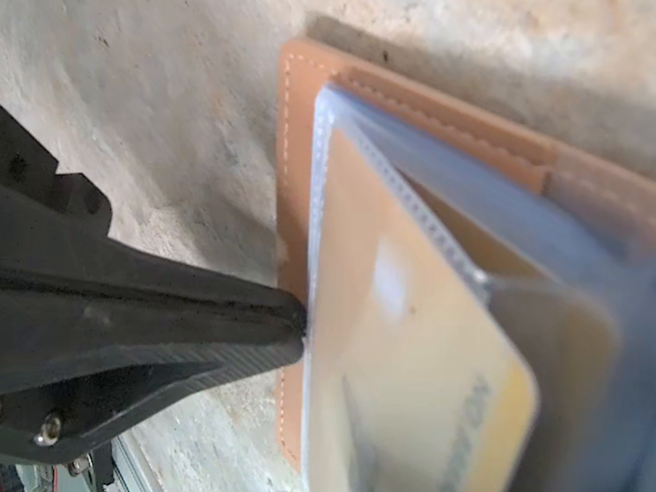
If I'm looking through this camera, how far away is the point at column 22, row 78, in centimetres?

30.9

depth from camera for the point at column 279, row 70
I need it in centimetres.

11.5

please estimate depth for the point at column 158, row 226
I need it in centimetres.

20.5

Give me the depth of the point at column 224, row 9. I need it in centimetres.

13.4

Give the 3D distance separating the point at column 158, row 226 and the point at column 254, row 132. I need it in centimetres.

8.0

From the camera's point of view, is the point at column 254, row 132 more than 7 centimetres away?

yep

